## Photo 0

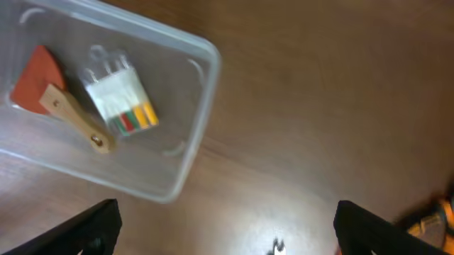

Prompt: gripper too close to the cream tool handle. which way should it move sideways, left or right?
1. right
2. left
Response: 1

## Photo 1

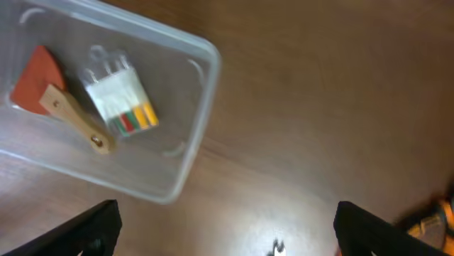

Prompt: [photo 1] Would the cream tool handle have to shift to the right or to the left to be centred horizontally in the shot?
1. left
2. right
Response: 2

